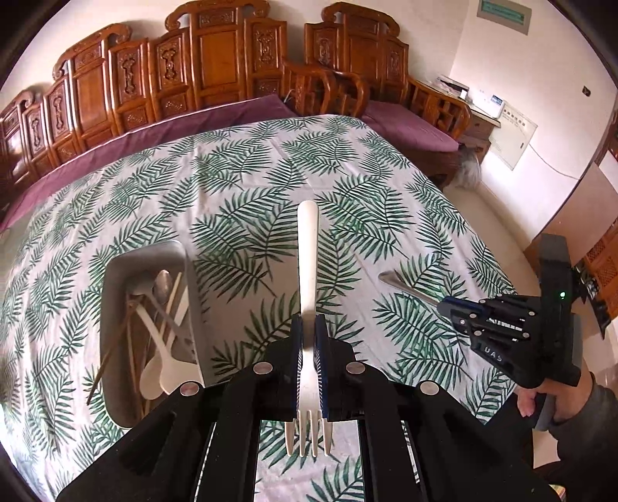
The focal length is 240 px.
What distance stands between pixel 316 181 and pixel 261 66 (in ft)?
3.203

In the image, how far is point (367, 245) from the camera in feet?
1.143

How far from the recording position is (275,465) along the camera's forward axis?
17.5 centimetres

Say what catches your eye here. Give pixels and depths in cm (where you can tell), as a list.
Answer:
- white plastic fork (308, 247)
- pale floor (498, 216): 133.0 cm

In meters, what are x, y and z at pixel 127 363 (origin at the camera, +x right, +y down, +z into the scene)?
(-0.215, 0.119, 0.203)

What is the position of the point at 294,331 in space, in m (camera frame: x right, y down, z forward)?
(-0.006, 0.032, 0.107)

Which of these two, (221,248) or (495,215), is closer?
(221,248)

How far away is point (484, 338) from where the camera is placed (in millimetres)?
159

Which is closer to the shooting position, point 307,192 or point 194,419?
point 194,419

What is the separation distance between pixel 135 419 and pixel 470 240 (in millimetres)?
593

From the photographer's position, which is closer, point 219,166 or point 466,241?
point 466,241

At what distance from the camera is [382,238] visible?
359 millimetres

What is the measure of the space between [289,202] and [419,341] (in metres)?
0.288

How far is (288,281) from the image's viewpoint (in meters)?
0.301

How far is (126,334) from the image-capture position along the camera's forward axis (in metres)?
0.223

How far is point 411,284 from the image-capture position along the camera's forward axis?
31.7cm

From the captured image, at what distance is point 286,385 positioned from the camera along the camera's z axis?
0.074 m

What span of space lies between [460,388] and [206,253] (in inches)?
15.48
